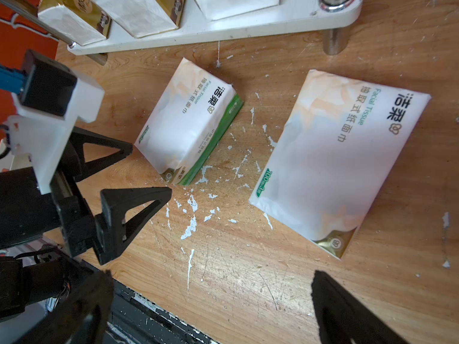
hand lateral shift for the white tissue pack at (351, 123) - 11.1 centimeters right.
the white tissue pack at (351, 123) depth estimate - 16.5 centimeters.
